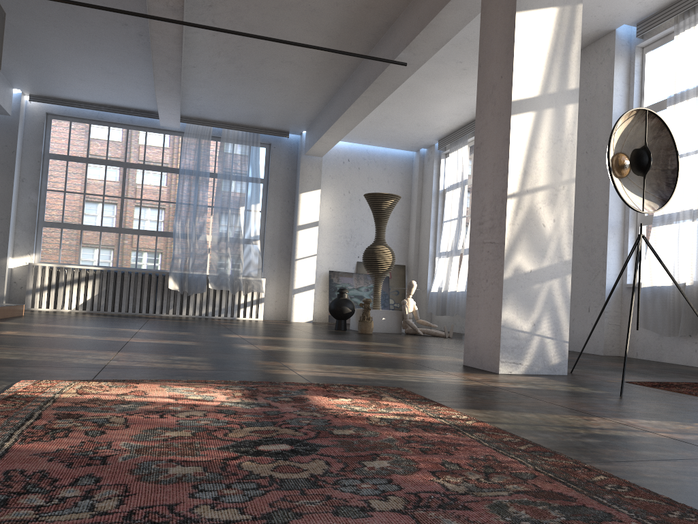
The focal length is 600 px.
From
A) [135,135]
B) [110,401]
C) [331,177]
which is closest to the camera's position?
[110,401]

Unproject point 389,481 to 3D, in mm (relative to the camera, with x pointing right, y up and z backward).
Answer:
(38, -516, -1513)

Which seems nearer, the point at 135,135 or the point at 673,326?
the point at 673,326

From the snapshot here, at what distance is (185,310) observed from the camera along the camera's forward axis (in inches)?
468

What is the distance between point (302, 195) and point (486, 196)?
832cm

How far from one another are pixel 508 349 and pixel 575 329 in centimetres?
365

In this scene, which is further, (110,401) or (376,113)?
(376,113)

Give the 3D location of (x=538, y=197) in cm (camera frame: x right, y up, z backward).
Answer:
(123, 58, -453)

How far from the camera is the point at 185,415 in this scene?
2.13 metres

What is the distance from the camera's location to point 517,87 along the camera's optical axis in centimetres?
451

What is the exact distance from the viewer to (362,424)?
7.20 ft

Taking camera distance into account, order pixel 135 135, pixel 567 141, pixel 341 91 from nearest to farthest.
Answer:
pixel 567 141 < pixel 341 91 < pixel 135 135

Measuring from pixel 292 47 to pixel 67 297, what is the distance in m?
6.45

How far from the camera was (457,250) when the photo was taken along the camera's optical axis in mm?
11486

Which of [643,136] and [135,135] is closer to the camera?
[643,136]

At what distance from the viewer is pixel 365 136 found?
12.7 meters

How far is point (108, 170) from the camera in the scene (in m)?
11.8

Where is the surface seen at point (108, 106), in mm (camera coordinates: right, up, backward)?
(-5117, 3227, -11576)

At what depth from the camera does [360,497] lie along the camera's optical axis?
137 cm

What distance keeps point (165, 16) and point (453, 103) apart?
5.21 m

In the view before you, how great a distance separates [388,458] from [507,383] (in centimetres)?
225

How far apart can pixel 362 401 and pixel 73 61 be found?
9073 millimetres

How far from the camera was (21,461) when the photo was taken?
58.8 inches
